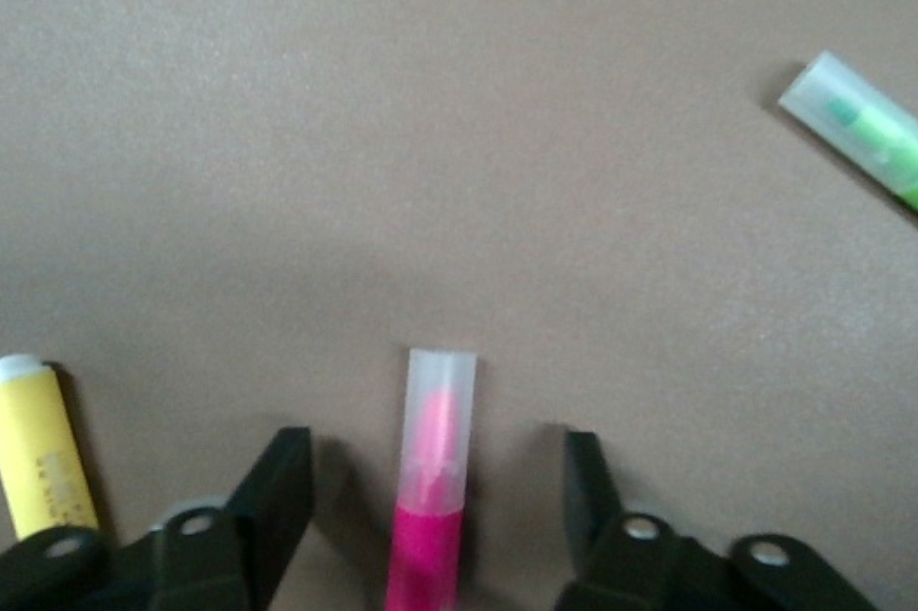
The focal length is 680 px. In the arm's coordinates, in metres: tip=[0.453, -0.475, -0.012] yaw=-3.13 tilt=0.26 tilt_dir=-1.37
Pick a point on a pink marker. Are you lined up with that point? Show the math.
Pink marker: at (438, 511)
Spot straight below the gripper: (436, 492)
Offset right in the image ≈ 0.002 m
Offset up in the image ≈ 0.000 m
Image right, in the arm's axes = (cos(yaw), sin(yaw)) = (cos(-3.13), sin(-3.13)) = (-1.000, -0.012)
Image up, in the arm's axes = (-sin(yaw), cos(yaw)) = (0.012, -1.000)
Move = offset right × image right + offset up × image up = 0.002 × (-1.000, -0.012) + 0.000 × (0.012, -1.000) = (-0.002, 0.000) m
Goal = tip + move = (0.453, -0.475) + (-0.002, 0.000) = (0.451, -0.475) m
Distance to move = √((-0.002)² + 0.000²) = 0.002 m
Lined up (within 0.02 m)? 0.002 < 0.02, so yes
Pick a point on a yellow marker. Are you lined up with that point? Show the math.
Yellow marker: at (37, 467)
Spot straight below the gripper: (436, 492)
Offset right in the image ≈ -0.089 m
Offset up in the image ≈ 0.010 m
Image right, in the arm's axes = (cos(yaw), sin(yaw)) = (cos(-3.13), sin(-3.13)) = (-1.000, -0.012)
Image up, in the arm's axes = (-sin(yaw), cos(yaw)) = (0.012, -1.000)
Move = offset right × image right + offset up × image up = -0.089 × (-1.000, -0.012) + 0.010 × (0.012, -1.000) = (0.089, -0.009) m
Goal = tip + move = (0.453, -0.475) + (0.089, -0.009) = (0.542, -0.484) m
Distance to move = √(0.089² + (-0.009)²) = 0.089 m
Lined up (within 0.02 m)? 0.089 ≥ 0.02, so no
